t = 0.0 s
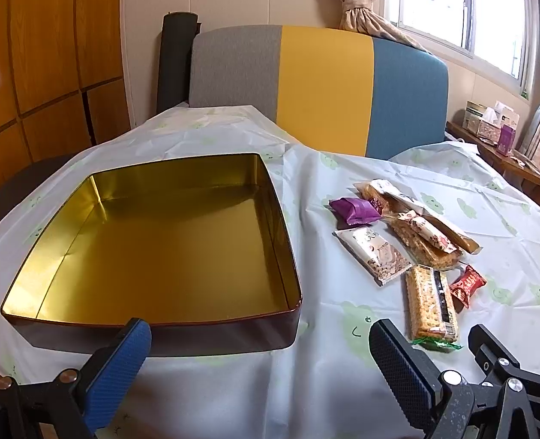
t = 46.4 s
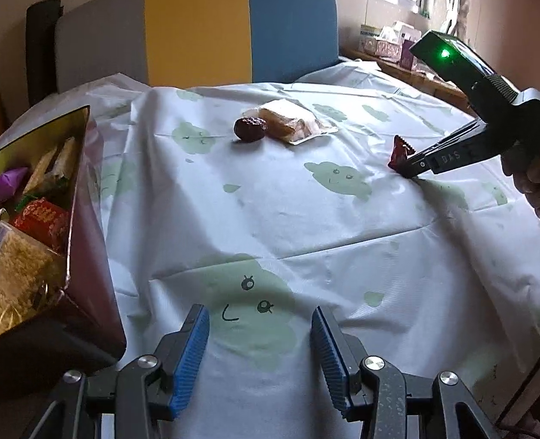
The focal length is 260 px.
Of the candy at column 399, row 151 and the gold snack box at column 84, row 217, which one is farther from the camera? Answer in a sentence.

That would be the candy.

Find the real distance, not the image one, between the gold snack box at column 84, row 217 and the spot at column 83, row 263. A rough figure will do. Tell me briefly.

Just about 3 centimetres.

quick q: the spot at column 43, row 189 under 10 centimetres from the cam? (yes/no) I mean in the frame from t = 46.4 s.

no

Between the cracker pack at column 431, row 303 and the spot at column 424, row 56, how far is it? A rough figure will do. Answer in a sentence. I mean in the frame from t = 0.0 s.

I'd say 112 centimetres.

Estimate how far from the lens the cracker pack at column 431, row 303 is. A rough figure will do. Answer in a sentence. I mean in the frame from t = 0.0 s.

It's about 21 centimetres away.

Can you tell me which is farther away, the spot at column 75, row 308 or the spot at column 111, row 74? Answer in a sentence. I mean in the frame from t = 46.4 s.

The spot at column 111, row 74 sits farther back.

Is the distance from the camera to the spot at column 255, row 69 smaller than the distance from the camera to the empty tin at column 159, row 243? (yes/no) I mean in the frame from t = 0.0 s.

no

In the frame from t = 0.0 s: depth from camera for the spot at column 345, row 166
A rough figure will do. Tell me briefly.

Depth: 48 centimetres.

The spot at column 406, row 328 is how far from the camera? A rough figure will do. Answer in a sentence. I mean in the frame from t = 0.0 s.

That's 21 centimetres.

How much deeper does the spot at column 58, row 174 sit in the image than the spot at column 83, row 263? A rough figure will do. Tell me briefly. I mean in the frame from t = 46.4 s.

8 centimetres behind.

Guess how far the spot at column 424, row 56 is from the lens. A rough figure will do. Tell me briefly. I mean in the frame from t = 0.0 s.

Somewhere near 82 centimetres.

